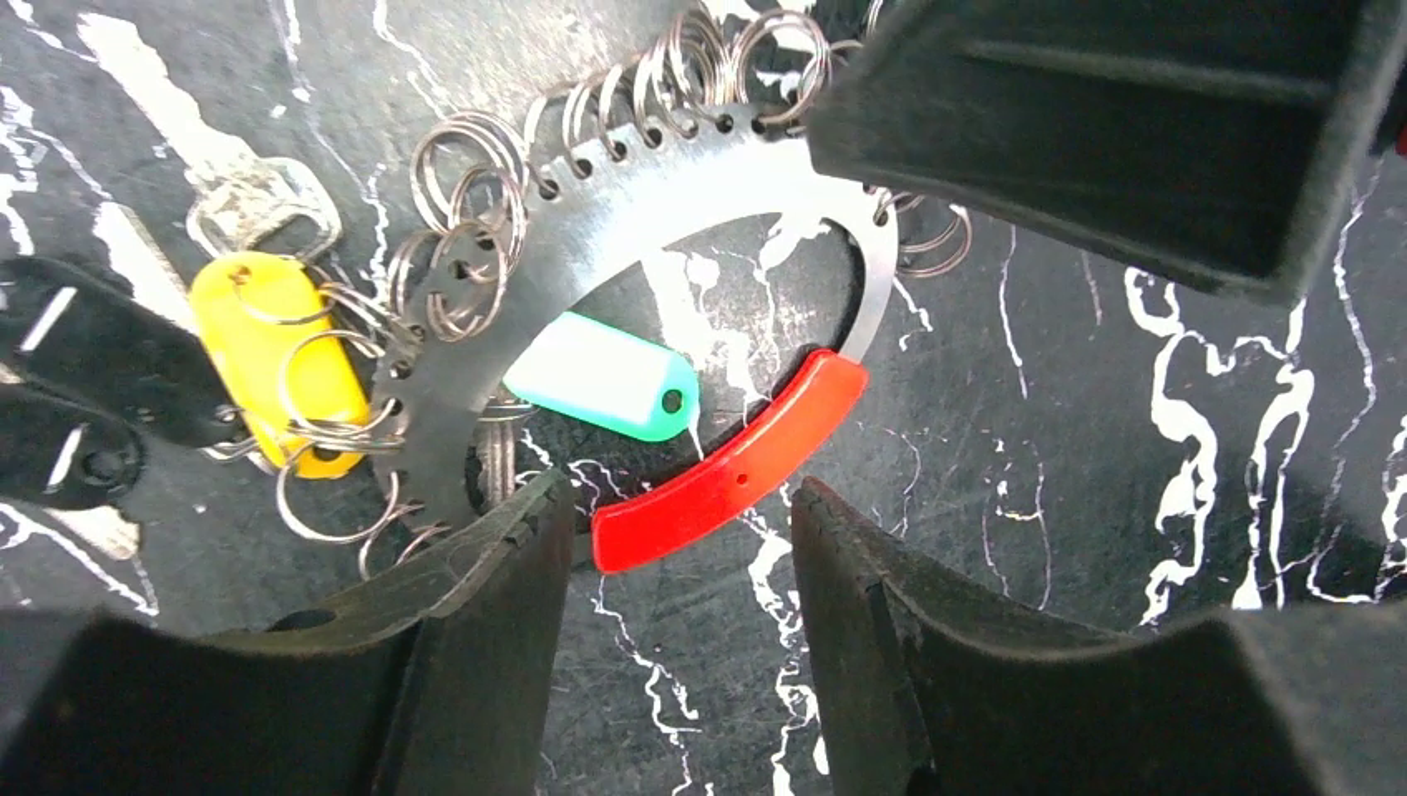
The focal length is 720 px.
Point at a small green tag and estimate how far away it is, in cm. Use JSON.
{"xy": [593, 373], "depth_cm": 16.2}
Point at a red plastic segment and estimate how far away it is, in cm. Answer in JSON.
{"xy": [657, 523], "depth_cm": 17.6}
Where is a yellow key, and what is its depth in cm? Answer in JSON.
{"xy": [251, 291], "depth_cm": 13.7}
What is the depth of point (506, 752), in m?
0.098
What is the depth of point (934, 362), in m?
0.191
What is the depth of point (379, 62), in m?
0.139
